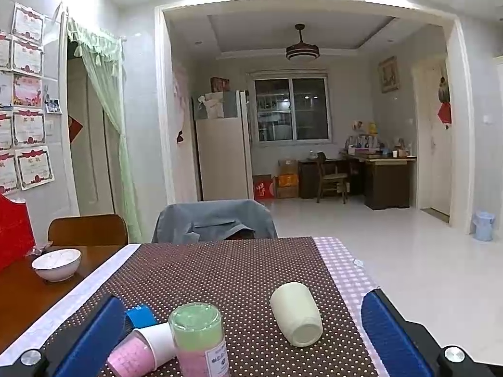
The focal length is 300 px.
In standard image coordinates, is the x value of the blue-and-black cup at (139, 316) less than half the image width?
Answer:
yes
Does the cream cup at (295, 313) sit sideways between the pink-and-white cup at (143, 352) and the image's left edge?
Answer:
no
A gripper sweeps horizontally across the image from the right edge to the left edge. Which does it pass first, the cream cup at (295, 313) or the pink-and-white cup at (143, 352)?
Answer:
the cream cup
